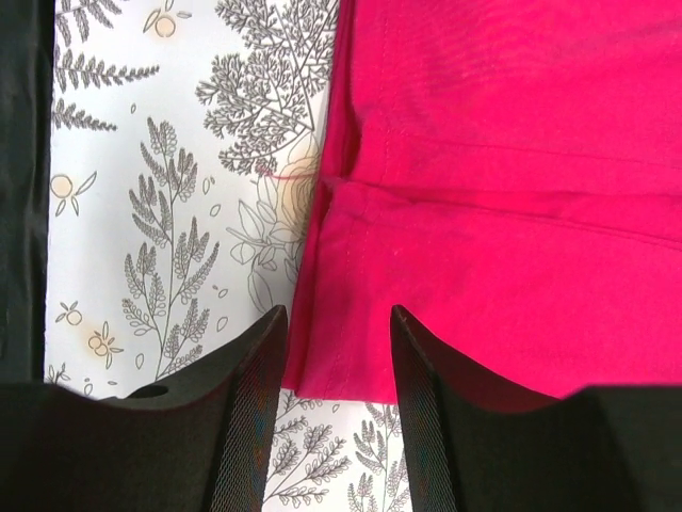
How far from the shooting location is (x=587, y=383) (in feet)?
0.67

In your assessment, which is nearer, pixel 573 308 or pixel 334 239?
pixel 334 239

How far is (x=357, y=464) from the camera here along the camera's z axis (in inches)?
7.73

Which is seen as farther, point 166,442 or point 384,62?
point 384,62

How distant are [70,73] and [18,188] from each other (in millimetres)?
48

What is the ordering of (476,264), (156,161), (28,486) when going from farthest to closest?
(476,264)
(156,161)
(28,486)

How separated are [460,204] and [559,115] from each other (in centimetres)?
6.0

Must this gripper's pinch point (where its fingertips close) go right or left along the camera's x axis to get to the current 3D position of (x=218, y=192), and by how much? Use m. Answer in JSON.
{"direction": "left", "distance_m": 0.048}

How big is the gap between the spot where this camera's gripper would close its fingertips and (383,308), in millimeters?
38

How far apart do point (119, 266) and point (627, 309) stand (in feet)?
0.76

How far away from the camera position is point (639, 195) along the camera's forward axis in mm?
198

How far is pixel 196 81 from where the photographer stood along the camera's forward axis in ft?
0.54

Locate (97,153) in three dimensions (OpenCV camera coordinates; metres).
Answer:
(-0.095, -0.042, 0.161)

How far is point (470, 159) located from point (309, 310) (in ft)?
0.31

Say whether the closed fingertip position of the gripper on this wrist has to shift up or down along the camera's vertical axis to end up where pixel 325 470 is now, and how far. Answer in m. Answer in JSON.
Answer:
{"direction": "down", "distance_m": 0.079}

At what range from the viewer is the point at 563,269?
19.4 cm

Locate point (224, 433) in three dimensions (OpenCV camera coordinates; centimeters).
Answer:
(-2.0, 2.9, 7.0)

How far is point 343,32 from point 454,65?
48 millimetres

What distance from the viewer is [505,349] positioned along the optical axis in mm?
196

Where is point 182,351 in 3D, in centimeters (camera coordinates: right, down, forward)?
(-6.7, 3.8, 17.6)

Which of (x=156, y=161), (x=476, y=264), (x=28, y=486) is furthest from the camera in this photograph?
(x=476, y=264)

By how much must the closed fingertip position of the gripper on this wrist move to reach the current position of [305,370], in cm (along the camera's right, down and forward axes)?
(-1.4, 2.7, 2.8)

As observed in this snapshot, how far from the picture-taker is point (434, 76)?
0.569 feet

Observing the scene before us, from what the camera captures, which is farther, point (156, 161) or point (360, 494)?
point (360, 494)

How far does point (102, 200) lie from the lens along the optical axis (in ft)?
0.54

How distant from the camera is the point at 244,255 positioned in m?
0.17

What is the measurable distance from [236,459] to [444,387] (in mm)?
41
